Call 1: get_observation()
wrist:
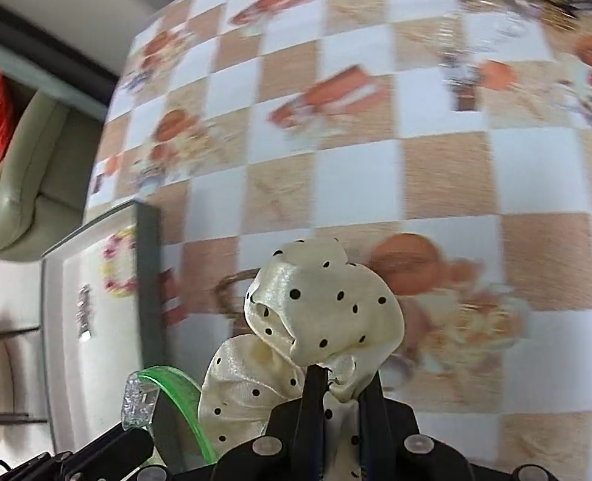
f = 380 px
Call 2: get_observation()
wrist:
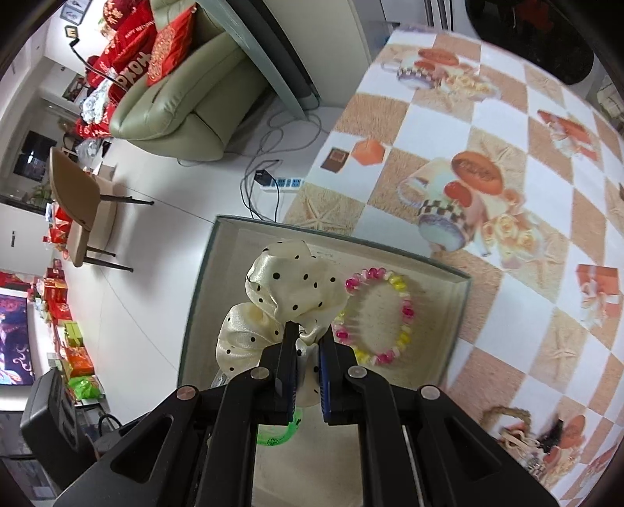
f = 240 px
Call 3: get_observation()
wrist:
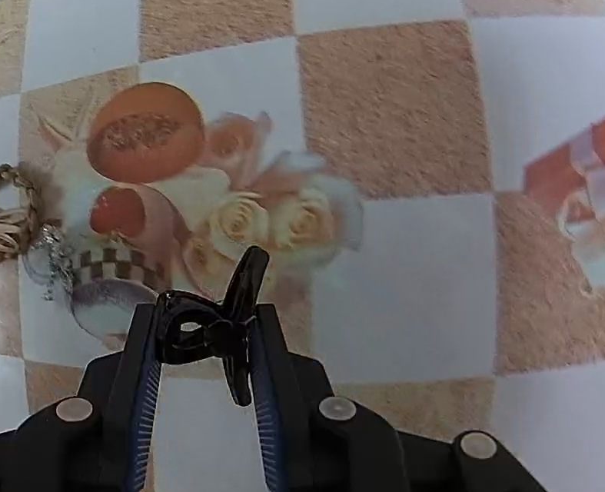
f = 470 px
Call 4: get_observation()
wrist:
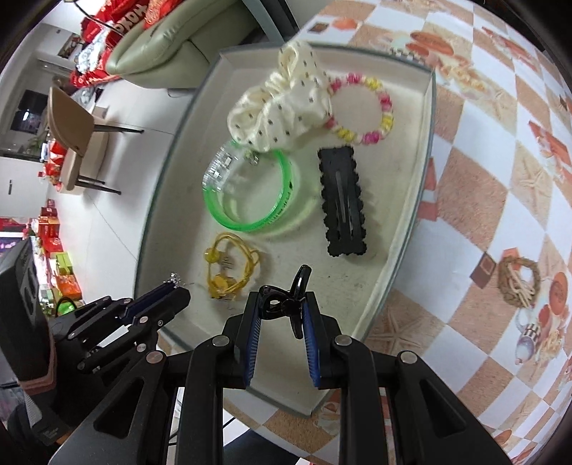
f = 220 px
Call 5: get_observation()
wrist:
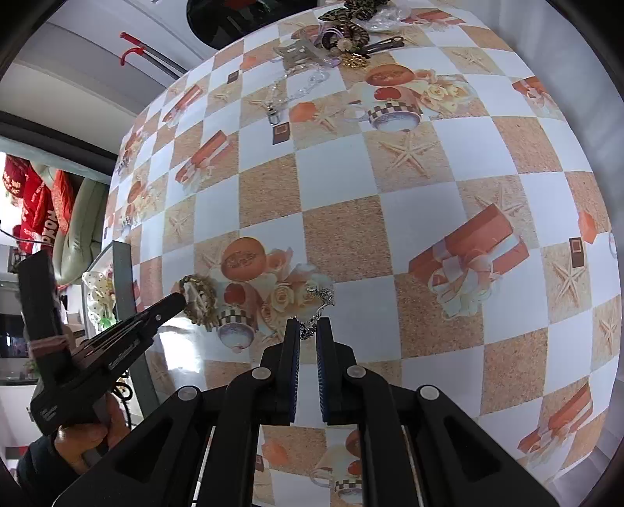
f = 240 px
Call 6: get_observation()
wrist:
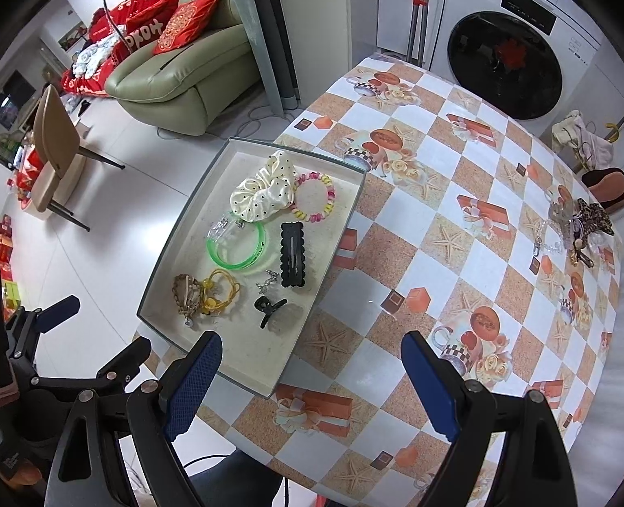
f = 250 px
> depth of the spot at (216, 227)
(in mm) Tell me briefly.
306 millimeters from the camera.
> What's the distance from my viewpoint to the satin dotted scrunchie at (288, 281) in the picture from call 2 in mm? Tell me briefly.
I'd estimate 103 millimeters.
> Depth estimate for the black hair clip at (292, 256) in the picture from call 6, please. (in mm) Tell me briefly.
It's 300 millimeters away.
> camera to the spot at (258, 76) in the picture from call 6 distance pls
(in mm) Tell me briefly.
I'd estimate 1049 millimeters.
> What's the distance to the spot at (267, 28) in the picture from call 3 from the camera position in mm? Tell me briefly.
169 millimeters.
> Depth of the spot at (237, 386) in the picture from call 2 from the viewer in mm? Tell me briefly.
68 millimeters from the camera.
